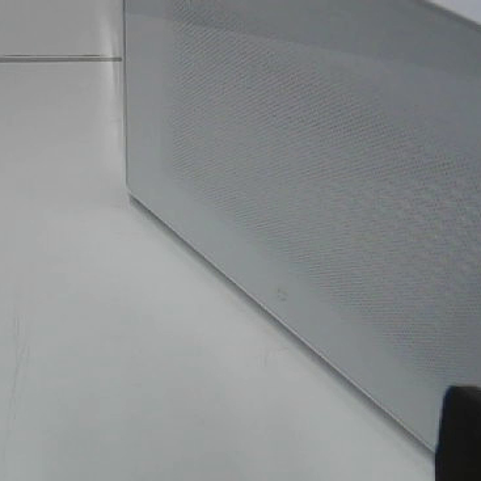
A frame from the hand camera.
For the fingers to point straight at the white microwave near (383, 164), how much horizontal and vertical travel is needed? The offset is 10.6 centimeters to the right and 1.3 centimeters up.
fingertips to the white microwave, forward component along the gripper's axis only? 22.6 centimeters or so.
